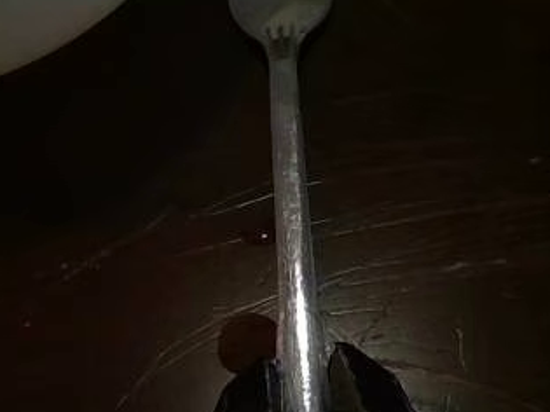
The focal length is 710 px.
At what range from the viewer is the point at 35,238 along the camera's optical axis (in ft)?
0.427

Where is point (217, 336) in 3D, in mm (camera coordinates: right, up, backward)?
(-9, -22, -115)

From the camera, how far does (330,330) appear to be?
0.378ft

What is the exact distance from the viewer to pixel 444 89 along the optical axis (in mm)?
138

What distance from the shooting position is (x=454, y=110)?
0.136 meters

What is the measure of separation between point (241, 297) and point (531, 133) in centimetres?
6.2

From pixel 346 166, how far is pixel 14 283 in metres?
0.064

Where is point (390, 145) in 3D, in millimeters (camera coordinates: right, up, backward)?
(21, 11, -130)

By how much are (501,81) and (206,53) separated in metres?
0.057

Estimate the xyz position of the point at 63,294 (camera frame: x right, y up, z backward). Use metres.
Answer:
(-0.038, -0.016, -0.124)

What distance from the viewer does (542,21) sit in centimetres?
14.4

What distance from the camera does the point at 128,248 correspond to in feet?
0.410

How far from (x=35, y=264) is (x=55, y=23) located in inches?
1.68

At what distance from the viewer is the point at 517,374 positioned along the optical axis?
0.112 metres

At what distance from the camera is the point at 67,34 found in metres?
0.120

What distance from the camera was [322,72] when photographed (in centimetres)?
13.7

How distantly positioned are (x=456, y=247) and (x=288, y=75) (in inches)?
1.70

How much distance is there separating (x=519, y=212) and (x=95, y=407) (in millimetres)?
81
